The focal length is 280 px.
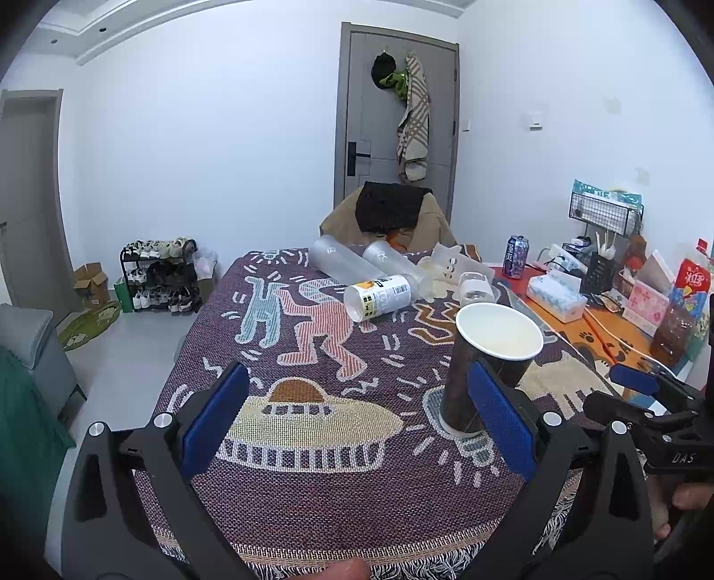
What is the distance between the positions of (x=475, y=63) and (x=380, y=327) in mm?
1973

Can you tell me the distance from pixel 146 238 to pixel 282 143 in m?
1.274

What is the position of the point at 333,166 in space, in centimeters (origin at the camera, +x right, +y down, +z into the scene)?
(-16.2, -80.5, 172.7)

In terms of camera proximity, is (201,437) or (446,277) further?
(446,277)

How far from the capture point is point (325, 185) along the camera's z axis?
1.777 m

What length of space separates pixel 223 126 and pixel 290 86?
1.716 feet

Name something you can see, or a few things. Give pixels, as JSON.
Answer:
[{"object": "cup", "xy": [493, 360]}]

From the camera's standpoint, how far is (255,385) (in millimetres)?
319

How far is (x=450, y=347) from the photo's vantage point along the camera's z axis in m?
0.407

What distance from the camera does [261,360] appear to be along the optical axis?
1.200 feet

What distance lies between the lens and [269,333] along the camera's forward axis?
42.3 centimetres

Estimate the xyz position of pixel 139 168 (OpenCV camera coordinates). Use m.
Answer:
(-1.613, -0.870, 1.408)

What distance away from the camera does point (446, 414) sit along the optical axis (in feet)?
0.865

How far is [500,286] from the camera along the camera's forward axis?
61.4cm

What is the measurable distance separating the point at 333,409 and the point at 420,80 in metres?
1.964

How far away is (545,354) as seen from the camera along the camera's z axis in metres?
0.379

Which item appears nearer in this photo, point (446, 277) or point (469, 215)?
point (446, 277)

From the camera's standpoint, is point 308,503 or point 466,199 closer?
point 308,503
